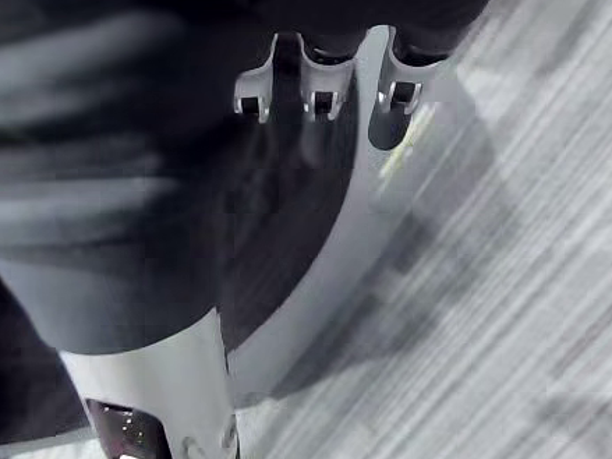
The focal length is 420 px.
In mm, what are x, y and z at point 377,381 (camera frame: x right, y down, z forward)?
(104, 225, 623)

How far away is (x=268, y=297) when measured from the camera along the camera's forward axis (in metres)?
0.465

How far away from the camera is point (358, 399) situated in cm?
63.1

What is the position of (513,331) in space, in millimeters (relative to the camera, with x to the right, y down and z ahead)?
(259, 128, 548)

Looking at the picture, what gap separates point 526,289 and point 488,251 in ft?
0.212

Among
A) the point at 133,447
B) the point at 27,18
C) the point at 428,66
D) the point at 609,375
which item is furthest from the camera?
the point at 609,375

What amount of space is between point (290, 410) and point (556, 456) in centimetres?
37.0

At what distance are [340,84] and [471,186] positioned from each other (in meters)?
0.511

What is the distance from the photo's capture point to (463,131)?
631 mm

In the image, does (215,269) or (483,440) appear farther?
(483,440)

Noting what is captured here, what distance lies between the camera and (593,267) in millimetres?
520

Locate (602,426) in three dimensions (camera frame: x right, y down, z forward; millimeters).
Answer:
(327, 218, 484)

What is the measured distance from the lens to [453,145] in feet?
2.080

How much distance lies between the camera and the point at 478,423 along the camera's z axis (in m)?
0.544

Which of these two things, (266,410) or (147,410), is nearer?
(147,410)

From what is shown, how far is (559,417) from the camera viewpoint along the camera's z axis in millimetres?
505

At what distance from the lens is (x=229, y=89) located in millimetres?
56

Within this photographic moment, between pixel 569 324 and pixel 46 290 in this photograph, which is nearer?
pixel 46 290

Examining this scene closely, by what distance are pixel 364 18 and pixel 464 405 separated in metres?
0.587

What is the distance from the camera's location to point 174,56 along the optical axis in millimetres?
47

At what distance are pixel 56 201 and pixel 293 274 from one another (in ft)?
1.428

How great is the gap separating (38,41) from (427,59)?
10.1 centimetres

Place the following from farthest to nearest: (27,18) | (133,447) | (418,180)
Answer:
(418,180) → (133,447) → (27,18)
